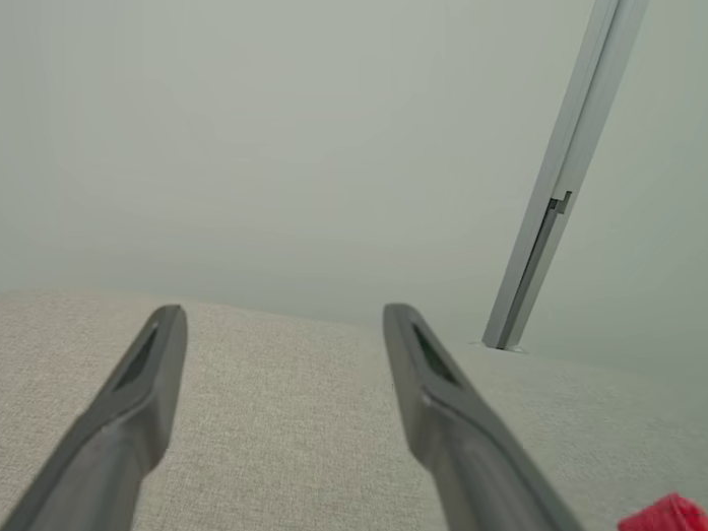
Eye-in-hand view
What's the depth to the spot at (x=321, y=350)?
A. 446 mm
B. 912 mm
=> A
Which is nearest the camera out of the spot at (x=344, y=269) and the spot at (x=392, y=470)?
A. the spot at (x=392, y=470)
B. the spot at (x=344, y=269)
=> A
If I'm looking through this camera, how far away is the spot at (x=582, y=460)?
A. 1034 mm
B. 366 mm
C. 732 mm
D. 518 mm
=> B
